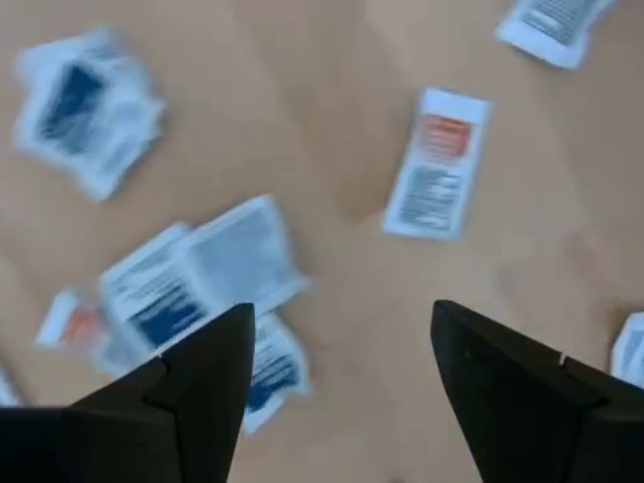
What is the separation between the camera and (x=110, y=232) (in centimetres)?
19.0

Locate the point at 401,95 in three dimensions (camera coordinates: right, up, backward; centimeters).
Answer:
(3.3, 6.1, -18.3)

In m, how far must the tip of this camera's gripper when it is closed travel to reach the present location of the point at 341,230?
0.088

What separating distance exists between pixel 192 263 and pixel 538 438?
0.502 feet

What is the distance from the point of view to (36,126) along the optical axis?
0.576ft

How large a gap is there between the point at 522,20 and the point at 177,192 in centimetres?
16.1

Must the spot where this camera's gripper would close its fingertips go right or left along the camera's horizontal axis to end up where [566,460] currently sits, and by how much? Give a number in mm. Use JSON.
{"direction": "right", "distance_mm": 30}

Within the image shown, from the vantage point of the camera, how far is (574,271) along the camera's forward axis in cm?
20.7

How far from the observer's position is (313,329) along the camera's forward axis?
0.205 m

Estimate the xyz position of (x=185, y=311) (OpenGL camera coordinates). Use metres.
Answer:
(-0.061, -0.032, -0.192)

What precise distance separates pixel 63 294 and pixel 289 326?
0.106 metres

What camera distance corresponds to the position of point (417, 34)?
0.181m

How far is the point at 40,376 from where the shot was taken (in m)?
0.204

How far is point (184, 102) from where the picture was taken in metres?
0.179

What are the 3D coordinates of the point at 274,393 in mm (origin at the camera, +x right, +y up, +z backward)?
(-23, -74, -208)

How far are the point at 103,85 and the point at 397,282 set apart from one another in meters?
0.152

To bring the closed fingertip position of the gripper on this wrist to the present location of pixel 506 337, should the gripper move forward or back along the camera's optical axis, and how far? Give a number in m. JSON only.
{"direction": "back", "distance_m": 0.026}

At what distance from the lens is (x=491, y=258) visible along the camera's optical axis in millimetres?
201

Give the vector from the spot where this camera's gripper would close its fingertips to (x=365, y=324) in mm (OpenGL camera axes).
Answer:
(16, -20, -96)

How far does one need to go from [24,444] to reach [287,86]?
0.167 meters

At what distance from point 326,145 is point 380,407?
0.129 m

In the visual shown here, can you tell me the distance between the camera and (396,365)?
0.211 meters
